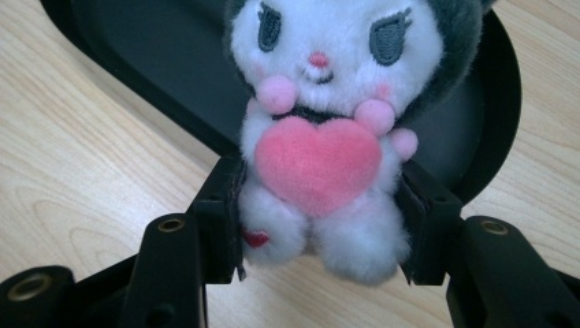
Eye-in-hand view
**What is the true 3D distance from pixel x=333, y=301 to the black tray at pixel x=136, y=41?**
Taking depth into account, pixel x=333, y=301 and the black tray at pixel x=136, y=41 are 8.0 inches apart.

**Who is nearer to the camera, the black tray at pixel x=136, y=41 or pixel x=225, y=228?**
Looking at the black tray at pixel x=136, y=41 and pixel x=225, y=228, the camera sits closer to pixel x=225, y=228.

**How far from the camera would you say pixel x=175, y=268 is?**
In this image, the depth of pixel x=175, y=268 is roughly 2.2 inches.

